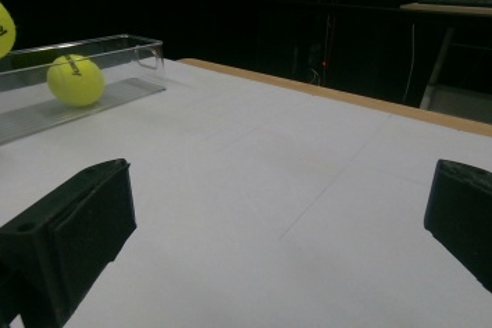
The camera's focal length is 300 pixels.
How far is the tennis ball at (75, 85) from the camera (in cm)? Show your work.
Real size: about 6.1 cm
Edge pixels: (75, 54), (75, 104)
Apparent size = 104 - 54 = 50 px
Depth = focal length * real size / apparent size = 300 * 6.1 / 50 = 36.6 cm
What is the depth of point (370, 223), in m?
0.230
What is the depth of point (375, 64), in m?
1.503
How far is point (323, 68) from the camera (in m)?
1.847
